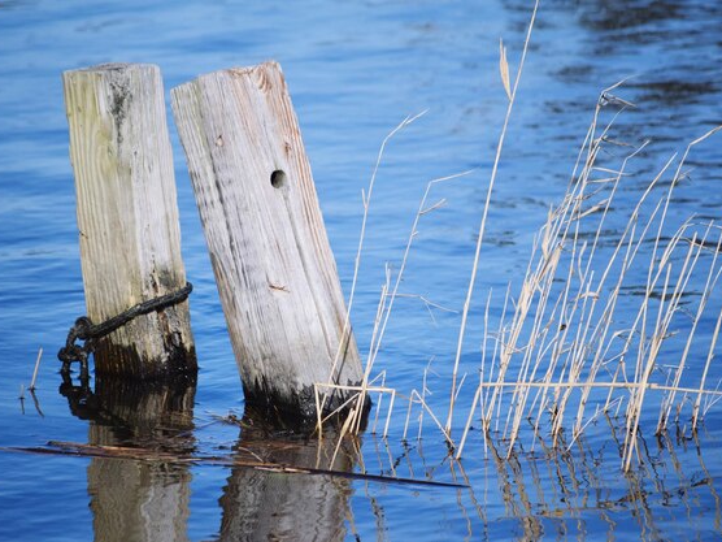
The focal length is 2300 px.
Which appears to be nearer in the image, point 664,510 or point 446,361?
point 664,510

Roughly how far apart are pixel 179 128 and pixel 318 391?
149 centimetres

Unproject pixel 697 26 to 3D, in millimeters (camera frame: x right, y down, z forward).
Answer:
(4773, -3458, 32652)

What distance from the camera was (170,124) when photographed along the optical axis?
25.2 m

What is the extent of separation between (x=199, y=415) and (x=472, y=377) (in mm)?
2107

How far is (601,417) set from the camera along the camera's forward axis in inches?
494

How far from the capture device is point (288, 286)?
36.4 ft

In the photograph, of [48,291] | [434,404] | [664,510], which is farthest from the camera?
[48,291]

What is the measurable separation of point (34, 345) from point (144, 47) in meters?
16.3

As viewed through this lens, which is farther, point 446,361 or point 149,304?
point 446,361

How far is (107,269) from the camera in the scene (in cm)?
1202

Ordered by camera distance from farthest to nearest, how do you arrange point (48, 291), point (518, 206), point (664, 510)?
point (518, 206), point (48, 291), point (664, 510)

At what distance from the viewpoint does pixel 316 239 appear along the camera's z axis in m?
11.2

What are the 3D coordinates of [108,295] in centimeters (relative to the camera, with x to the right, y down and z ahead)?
(-133, 13, 1210)

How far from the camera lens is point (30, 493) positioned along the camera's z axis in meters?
10.6

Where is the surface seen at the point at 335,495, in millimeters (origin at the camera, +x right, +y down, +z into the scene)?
(-116, 1026, 10515)

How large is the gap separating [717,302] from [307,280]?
5.47m

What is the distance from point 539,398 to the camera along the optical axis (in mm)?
13279

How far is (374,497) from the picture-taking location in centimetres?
1056

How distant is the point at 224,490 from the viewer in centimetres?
1060

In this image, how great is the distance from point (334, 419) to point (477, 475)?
41.3 inches

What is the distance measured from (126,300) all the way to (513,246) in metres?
6.83

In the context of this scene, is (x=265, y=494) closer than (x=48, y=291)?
Yes
